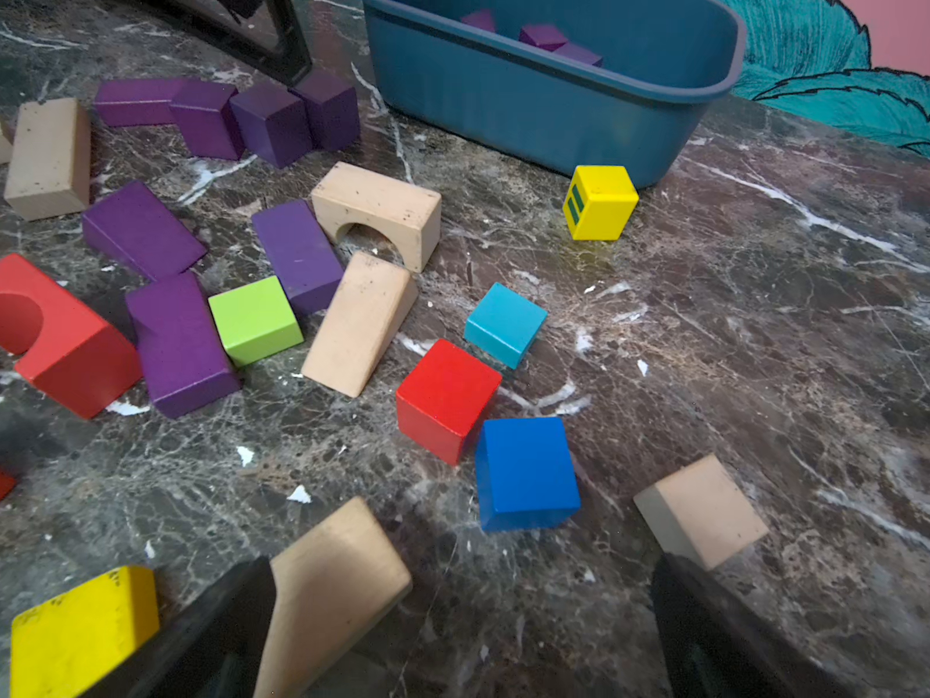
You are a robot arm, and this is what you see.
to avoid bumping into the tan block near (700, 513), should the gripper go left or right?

left

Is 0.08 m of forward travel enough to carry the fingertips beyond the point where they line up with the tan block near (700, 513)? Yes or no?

yes

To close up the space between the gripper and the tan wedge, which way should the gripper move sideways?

left

